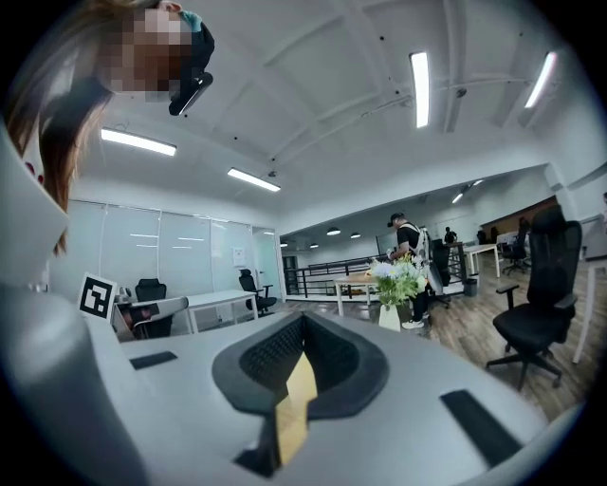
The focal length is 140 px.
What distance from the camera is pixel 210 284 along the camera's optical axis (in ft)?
8.176

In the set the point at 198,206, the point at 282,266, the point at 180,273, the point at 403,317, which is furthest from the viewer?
the point at 282,266

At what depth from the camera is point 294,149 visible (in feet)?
9.540

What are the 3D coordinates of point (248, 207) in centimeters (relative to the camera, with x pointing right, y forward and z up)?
(-153.6, 372.7, 92.1)

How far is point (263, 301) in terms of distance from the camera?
8.353 feet

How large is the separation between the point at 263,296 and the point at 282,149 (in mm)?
3600

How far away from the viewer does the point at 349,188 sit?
320.0 centimetres

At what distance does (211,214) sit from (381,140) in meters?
4.199

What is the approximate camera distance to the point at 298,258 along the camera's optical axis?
616.9cm

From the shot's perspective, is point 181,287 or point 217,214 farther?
point 217,214

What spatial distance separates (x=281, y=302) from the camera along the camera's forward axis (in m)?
3.912

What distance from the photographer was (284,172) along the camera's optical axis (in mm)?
3527

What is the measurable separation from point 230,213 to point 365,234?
16.104 ft

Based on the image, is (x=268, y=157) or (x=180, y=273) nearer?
(x=180, y=273)

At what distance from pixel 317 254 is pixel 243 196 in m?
3.739

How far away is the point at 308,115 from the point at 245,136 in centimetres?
126.8

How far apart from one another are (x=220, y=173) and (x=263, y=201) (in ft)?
4.906

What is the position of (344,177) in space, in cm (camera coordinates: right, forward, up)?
(97.2, 327.7, 156.8)

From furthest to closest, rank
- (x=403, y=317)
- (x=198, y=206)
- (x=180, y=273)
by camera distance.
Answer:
(x=198, y=206) → (x=180, y=273) → (x=403, y=317)

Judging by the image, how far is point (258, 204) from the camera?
400.5 cm

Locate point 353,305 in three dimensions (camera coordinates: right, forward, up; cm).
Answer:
(102.5, 281.7, -136.5)

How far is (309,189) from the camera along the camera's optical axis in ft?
12.704

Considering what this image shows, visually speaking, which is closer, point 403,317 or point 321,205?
point 403,317
